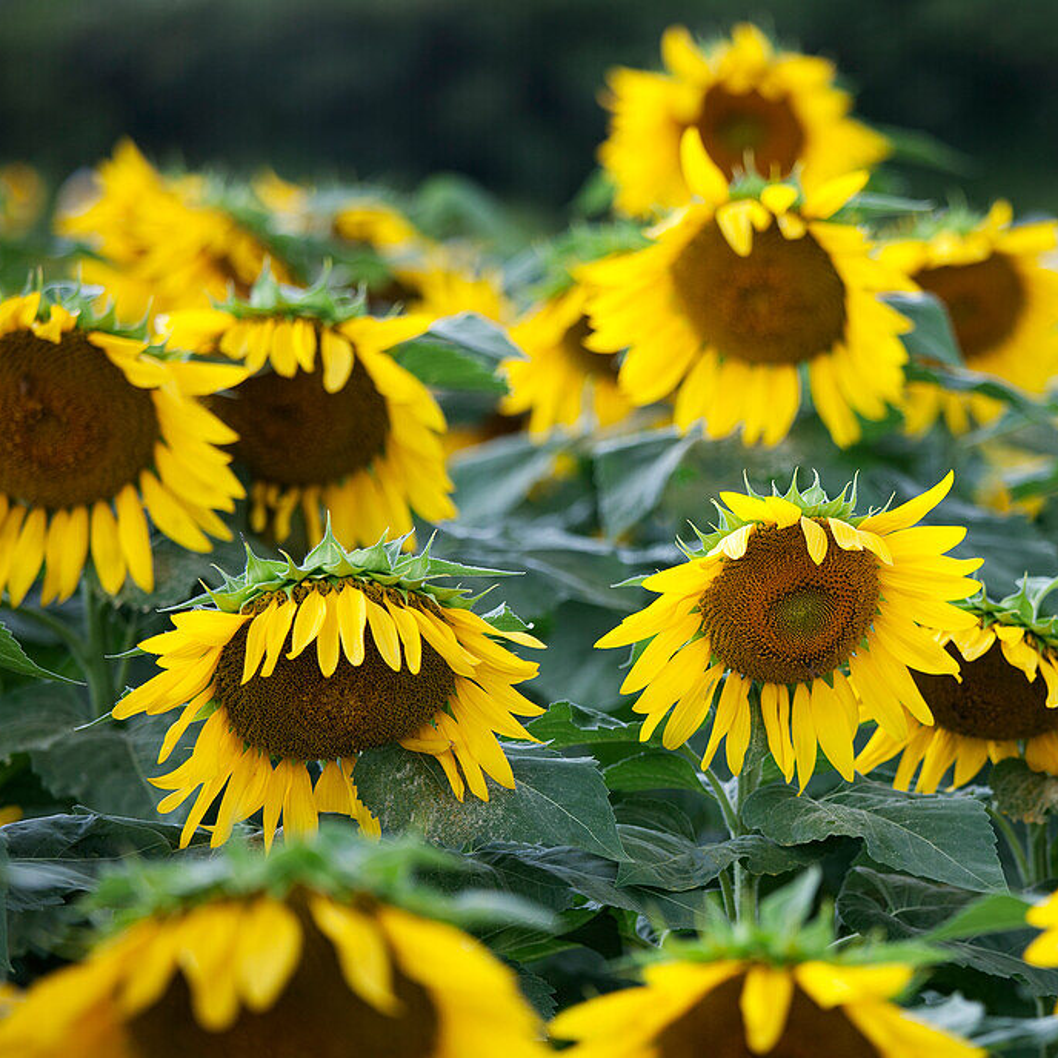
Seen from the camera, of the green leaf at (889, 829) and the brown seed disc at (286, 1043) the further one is the green leaf.
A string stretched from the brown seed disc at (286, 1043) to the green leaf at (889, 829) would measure 38.7 centimetres.
